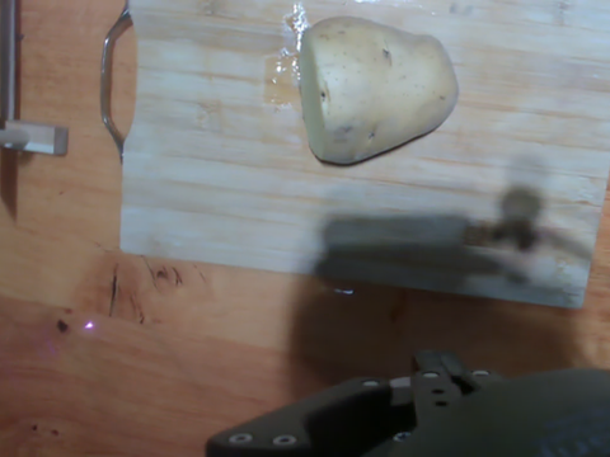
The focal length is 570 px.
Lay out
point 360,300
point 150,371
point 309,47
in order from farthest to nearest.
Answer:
point 150,371
point 360,300
point 309,47

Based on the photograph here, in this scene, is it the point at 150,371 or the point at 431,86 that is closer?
the point at 431,86

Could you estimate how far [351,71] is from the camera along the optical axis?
1.057 feet

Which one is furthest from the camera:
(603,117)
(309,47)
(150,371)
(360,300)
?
(150,371)

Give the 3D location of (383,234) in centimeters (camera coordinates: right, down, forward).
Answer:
(5.6, 0.4, 40.5)

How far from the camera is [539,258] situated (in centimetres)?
39.9

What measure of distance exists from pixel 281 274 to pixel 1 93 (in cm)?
23.6

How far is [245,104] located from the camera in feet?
1.297

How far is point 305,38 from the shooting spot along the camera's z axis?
0.337 m

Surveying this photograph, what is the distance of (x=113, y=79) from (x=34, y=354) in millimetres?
223

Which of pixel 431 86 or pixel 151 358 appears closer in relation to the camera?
pixel 431 86

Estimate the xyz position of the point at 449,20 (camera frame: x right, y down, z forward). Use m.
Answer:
(0.094, -0.136, 0.373)

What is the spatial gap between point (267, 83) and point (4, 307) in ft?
0.881

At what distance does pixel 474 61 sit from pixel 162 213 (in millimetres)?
239

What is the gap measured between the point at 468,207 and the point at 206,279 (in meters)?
0.200

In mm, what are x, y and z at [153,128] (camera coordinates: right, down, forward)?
(-105, -69, 404)

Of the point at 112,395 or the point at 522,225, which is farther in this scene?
the point at 112,395

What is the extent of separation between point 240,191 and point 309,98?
0.091 m

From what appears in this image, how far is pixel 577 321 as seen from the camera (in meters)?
0.416

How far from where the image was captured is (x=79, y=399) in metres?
0.467

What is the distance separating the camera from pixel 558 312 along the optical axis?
0.416m

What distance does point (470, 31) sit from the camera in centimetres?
37.3

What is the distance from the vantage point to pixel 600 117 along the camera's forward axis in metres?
0.375
